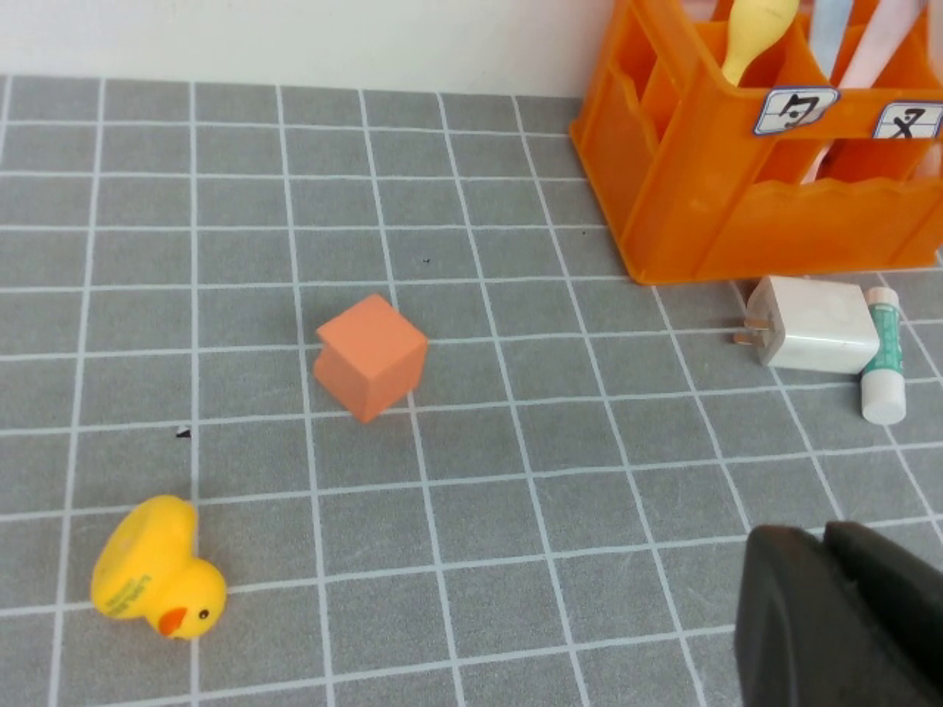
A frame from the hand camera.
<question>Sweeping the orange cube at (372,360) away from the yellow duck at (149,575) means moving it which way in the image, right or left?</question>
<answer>Right</answer>
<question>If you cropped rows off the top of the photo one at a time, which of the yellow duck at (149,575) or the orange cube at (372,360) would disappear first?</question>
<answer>The orange cube</answer>
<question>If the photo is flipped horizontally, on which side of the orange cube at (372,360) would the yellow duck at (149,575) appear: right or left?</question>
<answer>Right</answer>
